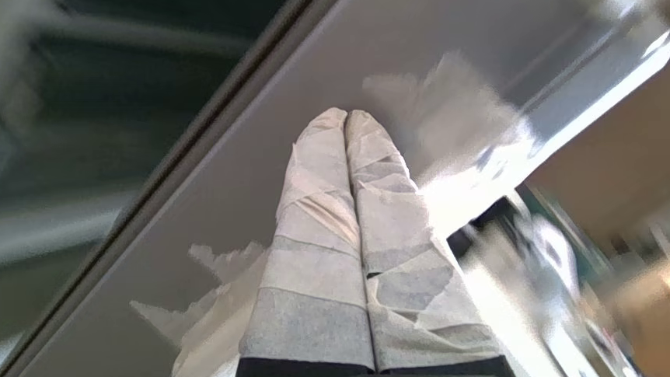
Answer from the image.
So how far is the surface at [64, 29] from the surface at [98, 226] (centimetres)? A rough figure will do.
Roughly 24 cm.

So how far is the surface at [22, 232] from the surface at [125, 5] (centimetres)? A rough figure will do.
Roughly 22 cm.

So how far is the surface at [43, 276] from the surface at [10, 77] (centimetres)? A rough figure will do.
Roughly 21 cm.

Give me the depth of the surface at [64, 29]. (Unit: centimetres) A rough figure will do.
31 cm, roughly.

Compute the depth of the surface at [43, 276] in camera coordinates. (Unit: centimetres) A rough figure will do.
It's roughly 44 cm from the lens.

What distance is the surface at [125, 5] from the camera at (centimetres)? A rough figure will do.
That's 33 cm.

